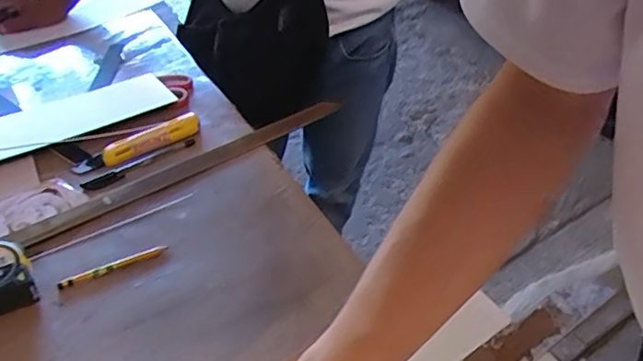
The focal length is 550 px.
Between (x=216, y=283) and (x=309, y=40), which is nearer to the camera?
(x=216, y=283)

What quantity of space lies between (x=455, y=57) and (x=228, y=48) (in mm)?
1767

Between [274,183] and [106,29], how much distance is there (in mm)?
519

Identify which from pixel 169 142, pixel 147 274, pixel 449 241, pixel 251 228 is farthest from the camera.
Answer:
pixel 169 142

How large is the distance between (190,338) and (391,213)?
1.29 meters

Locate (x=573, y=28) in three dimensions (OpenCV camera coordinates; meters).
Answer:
(0.133, -0.080, 0.290)

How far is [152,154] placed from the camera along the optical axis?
67.6 centimetres

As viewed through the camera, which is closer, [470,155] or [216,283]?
[470,155]

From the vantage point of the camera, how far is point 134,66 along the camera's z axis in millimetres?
840

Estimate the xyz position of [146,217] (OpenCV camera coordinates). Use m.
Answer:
(-0.193, 0.041, 0.606)

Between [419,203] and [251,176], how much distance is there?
0.34m

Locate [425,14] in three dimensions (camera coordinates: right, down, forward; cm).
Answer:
(50.0, -80.2, 264.8)

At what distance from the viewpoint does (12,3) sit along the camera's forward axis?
93.1cm

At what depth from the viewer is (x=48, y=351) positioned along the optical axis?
0.49m

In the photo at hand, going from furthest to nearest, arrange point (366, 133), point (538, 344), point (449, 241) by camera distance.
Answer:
point (366, 133), point (538, 344), point (449, 241)

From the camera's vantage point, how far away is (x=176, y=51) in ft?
2.86

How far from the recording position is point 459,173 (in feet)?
1.13

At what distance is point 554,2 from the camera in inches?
11.41

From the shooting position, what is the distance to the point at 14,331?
50.1 centimetres

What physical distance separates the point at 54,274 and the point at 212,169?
0.21m

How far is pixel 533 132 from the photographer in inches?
13.08

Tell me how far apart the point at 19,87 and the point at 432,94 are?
1.67 metres

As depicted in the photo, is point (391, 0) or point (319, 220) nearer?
point (319, 220)
